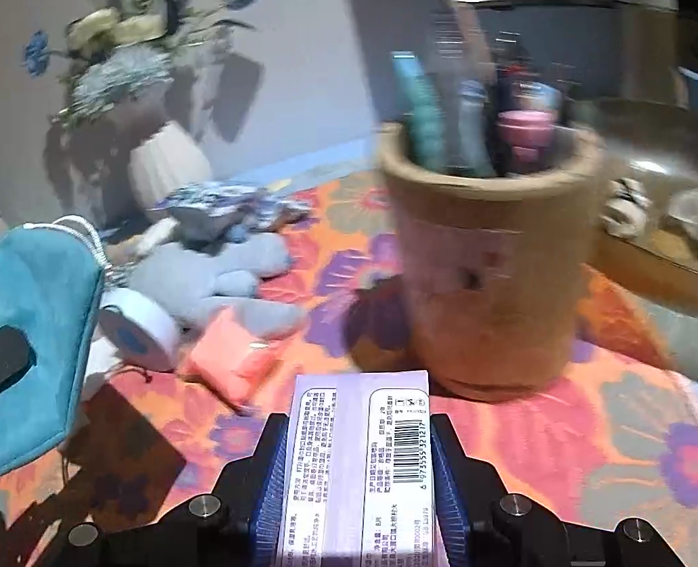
depth reading for point (607, 107) ... 314 millimeters
camera depth of point (513, 379) ... 183 millimeters
depth at point (661, 463) ... 140 millimeters
distance from point (298, 536) to point (661, 463) ... 168 millimeters
point (607, 107) ↔ point (513, 379) distance ... 302 millimeters
deeper object, point (261, 94) vs point (298, 536) ... point (261, 94)
depth reading for point (358, 359) ... 241 millimeters
